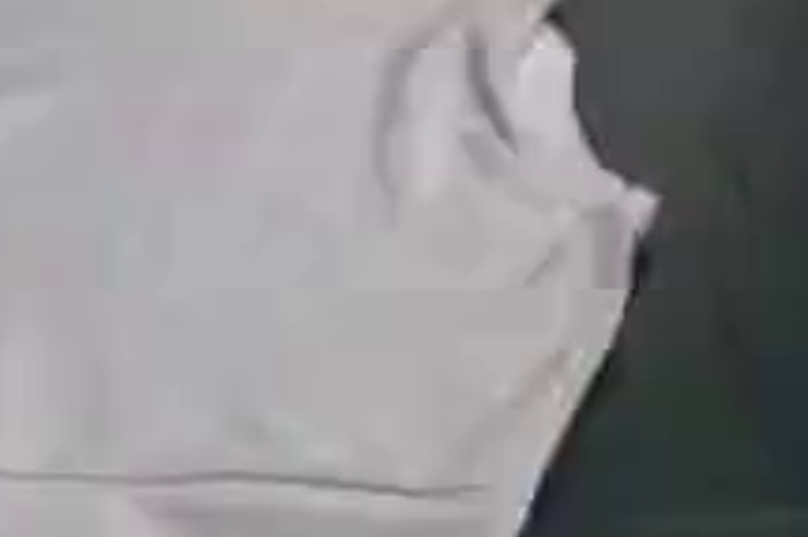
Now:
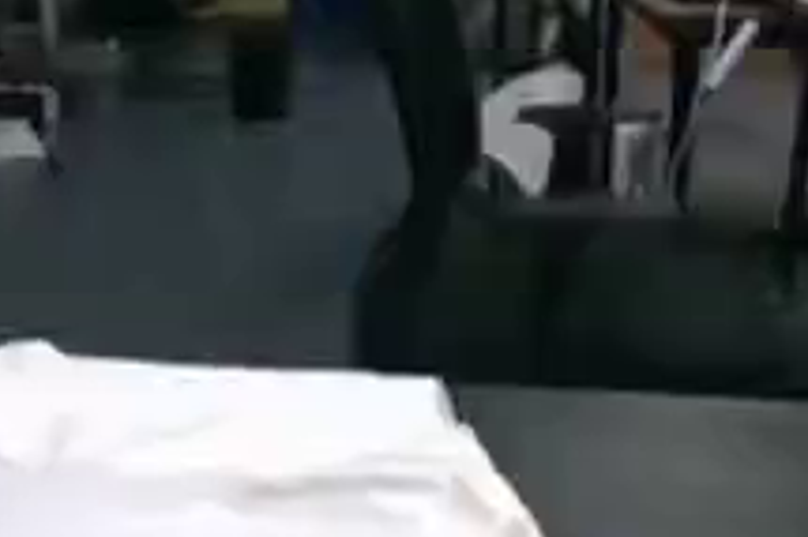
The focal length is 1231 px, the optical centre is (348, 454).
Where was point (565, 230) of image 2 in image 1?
out of view
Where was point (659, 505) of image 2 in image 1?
out of view
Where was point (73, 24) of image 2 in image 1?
out of view
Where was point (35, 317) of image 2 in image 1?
out of view
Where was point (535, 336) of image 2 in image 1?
out of view
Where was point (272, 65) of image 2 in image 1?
out of view
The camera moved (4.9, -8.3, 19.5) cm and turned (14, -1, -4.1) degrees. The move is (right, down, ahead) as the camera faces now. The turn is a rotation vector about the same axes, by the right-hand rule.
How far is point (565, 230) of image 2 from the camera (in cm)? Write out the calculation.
Match in image 1: out of view, so can't triangulate
Estimated depth ≈ 145.1 cm
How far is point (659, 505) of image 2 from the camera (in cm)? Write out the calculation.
Match in image 1: out of view, so can't triangulate
Estimated depth ≈ 41.2 cm
